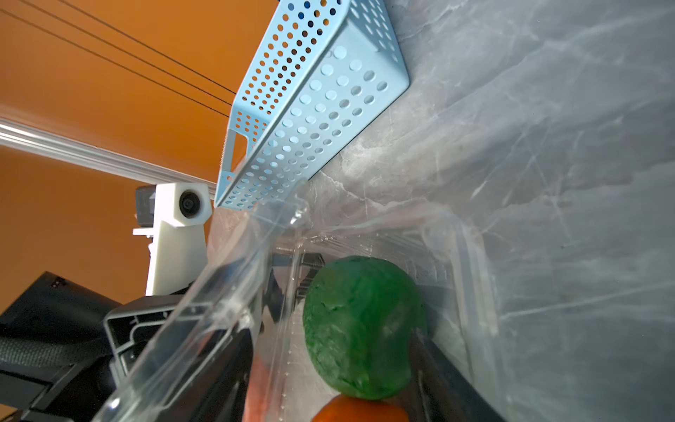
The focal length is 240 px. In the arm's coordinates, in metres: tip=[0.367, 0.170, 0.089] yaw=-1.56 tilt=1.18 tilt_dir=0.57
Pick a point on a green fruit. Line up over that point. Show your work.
Green fruit: pixel (364, 305)
Spot straight below the gripper: (378, 340)
Offset right in the image ≈ -0.004 m
Offset up in the image ≈ 0.014 m
Image right, in the arm's axes = (cos(yaw), sin(yaw)) = (cos(-1.56), sin(-1.56)) = (0.011, -1.000)
Image up, in the arm's axes = (-sin(yaw), cos(yaw)) = (1.000, 0.011)
Move = offset right × image right + offset up × image up = -0.004 × (0.011, -1.000) + 0.014 × (1.000, 0.011) = (0.014, 0.004) m
Goal = tip + move = (0.367, 0.170) + (0.014, 0.004) = (0.381, 0.174) m
Length of the move = √(0.014² + 0.004²) = 0.015 m
Already lined up (within 0.02 m)? 0.015 < 0.02, so yes
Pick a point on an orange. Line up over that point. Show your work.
Orange: pixel (362, 408)
Spot straight below the gripper: (378, 340)
Offset right in the image ≈ -0.012 m
Offset up in the image ≈ -0.027 m
Image right, in the arm's axes = (cos(yaw), sin(yaw)) = (cos(-1.56), sin(-1.56)) = (0.011, -1.000)
Image up, in the arm's axes = (-sin(yaw), cos(yaw)) = (1.000, 0.011)
Move = offset right × image right + offset up × image up = -0.012 × (0.011, -1.000) + (-0.027) × (1.000, 0.011) = (-0.027, 0.012) m
Goal = tip + move = (0.367, 0.170) + (-0.027, 0.012) = (0.340, 0.182) m
Length of the move = √((-0.027)² + 0.012²) = 0.030 m
Already lined up (within 0.02 m)? 0.030 ≥ 0.02, so no
